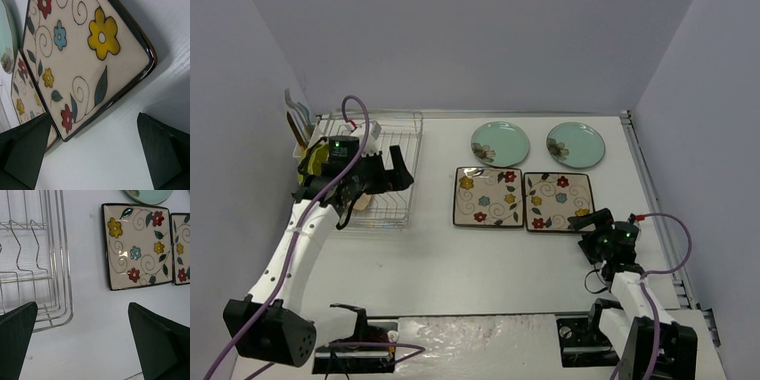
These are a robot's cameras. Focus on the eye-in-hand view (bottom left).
how far forward along the approach axis is the square plate at (x=137, y=245) relative to the finger tips
I need it in centimetres. A rough figure will do. Tell me briefly.
26 centimeters.
gripper has to go left to reach the square plate at (x=137, y=245)? Write 1 for yes and 0 for no.
0
Would you need to slide right to line up with the rack at (x=22, y=249)? Write 1 for yes and 0 for no.
0
Given the gripper's current pointing direction, how far ahead of the fingertips is the rack at (x=22, y=249), in centimetres? A rough figure will do. Tell me briefly.
Around 18 centimeters forward.
